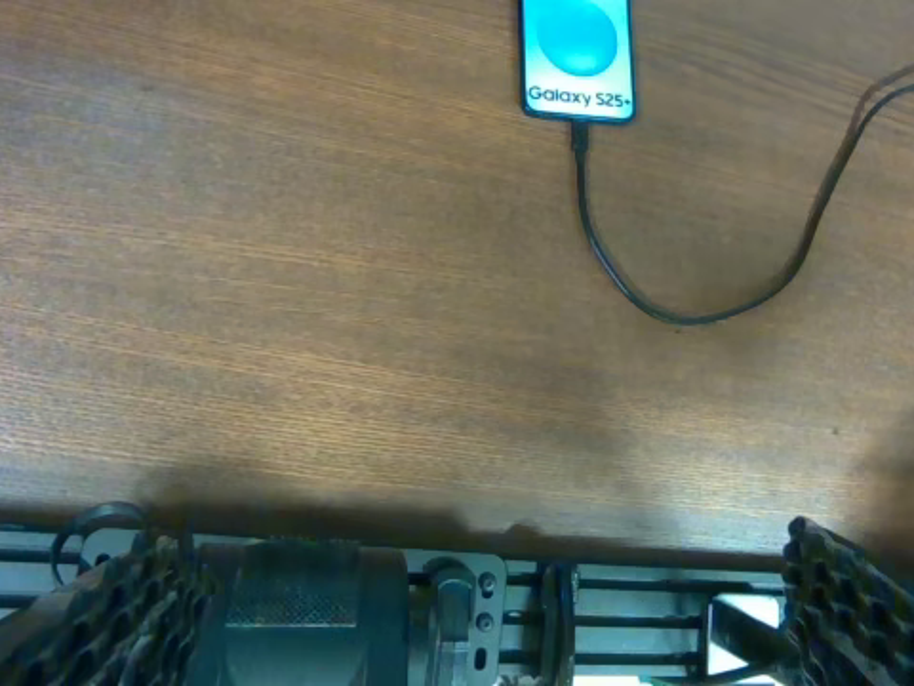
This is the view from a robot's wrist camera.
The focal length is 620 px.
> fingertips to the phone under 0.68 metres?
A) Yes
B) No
A
